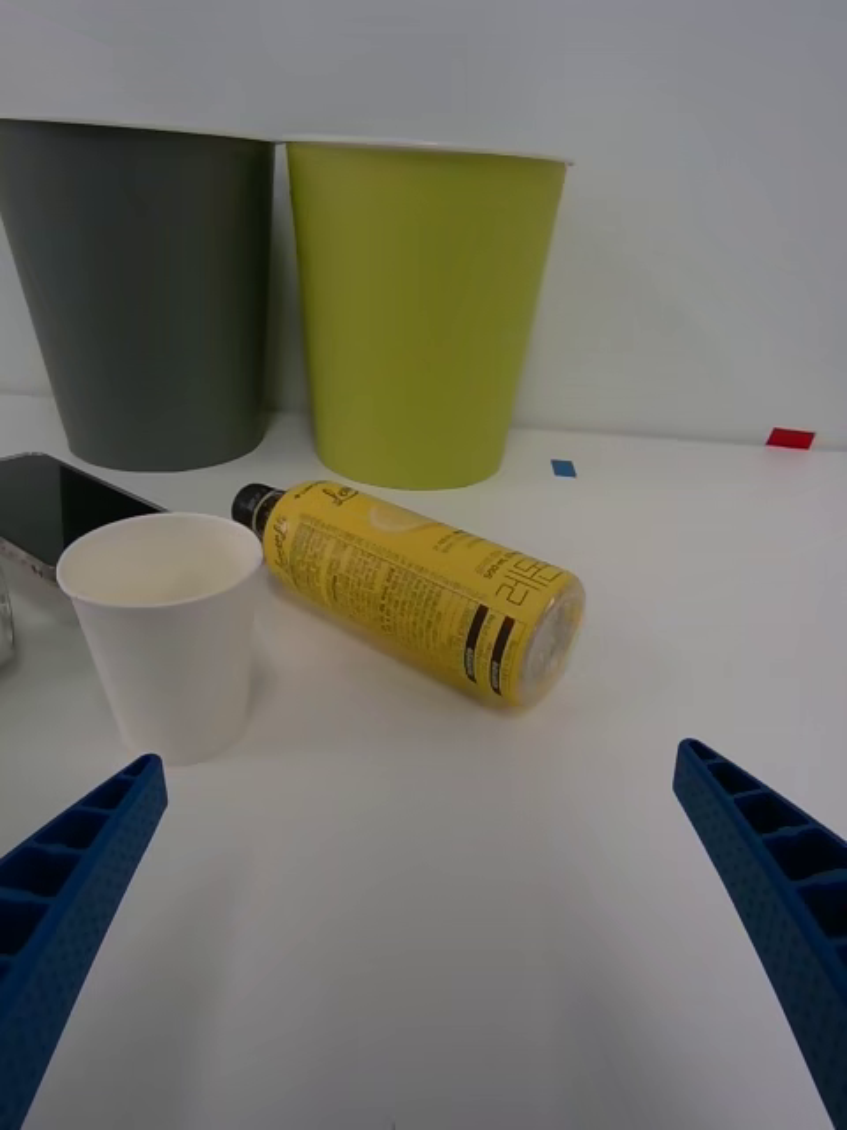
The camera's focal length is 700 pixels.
Of the two, the gray bin @ (142, 292) and the cream paper cup, which is closest to the camera?

That's the cream paper cup.

depth of the yellow-labelled plastic bottle
Report lengths in inches. A rough figure will do.

I'd say 12 inches.

How far apart are the gray bin @ (142, 292) and the cream paper cup @ (166, 627) in real space, point to point (inches)? A rough figure will do.

Roughly 13 inches in a straight line.

Could you check which is nearer to the camera, the light green bin @ (420, 311) or the black smartphone?

The black smartphone.

Roughly how far is the light green bin @ (420, 311) from the black smartphone @ (62, 507) in the actual scene (inches)? A rough figure will do.

Somewhere around 10 inches.

